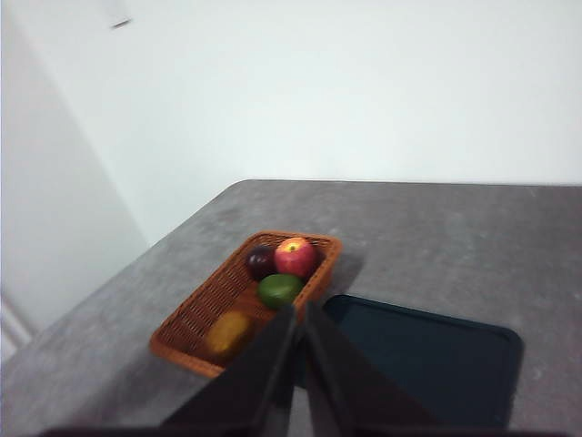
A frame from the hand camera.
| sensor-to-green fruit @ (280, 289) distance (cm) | 60.7 |
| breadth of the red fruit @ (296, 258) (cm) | 6.9 |
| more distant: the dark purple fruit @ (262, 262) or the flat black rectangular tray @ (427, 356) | dark purple fruit |
